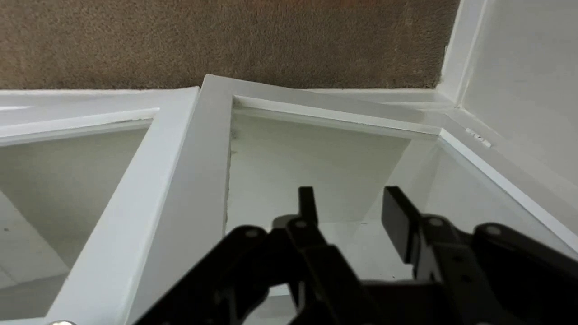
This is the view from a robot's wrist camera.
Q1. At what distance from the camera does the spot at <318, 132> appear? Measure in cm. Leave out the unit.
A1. 65.2

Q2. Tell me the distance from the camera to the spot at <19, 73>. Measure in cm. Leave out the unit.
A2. 63.1

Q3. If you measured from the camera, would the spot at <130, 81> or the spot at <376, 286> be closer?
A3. spot at <376, 286>

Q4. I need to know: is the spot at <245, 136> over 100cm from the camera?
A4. no

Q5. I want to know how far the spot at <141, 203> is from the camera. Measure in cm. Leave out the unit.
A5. 31.1

